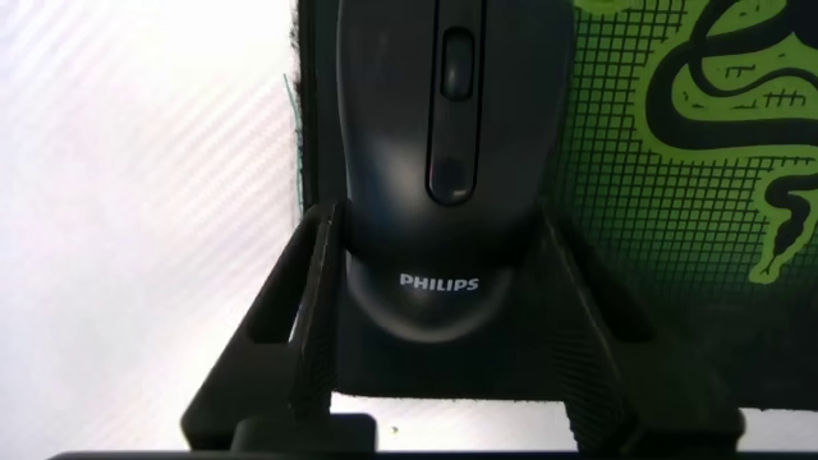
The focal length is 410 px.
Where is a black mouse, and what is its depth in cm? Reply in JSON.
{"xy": [455, 64], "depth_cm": 9.0}
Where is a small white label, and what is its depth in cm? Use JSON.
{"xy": [444, 285], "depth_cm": 10.7}
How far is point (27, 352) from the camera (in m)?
0.16
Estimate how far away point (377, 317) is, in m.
0.12
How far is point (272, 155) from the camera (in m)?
0.13
